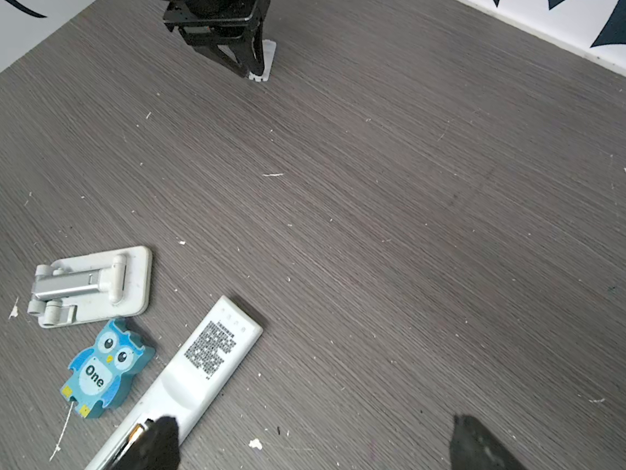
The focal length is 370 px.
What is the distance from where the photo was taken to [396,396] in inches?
12.15

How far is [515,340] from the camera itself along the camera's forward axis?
0.313 meters

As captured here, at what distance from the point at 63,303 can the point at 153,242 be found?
0.097 metres

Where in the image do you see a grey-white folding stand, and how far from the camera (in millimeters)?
[93, 283], 354 millimeters

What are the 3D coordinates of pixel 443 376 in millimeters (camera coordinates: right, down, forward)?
(109, 110, 309)

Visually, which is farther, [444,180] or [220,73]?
[220,73]

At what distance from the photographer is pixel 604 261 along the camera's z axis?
32.9 centimetres

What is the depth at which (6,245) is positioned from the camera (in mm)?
414

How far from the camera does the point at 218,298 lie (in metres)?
0.360

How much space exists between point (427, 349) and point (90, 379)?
29.3cm

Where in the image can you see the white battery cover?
[268, 61]

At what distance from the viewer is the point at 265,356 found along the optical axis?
0.334 m

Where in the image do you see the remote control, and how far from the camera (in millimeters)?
(207, 364), 318 millimeters

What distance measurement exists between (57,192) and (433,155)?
42.9 cm

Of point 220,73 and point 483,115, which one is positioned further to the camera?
point 220,73

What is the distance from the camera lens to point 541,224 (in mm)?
348

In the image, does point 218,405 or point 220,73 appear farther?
point 220,73

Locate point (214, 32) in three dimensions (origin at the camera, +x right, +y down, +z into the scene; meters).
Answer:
(-0.098, -0.188, 0.361)

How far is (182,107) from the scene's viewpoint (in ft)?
1.503

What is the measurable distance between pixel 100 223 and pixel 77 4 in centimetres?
43.4
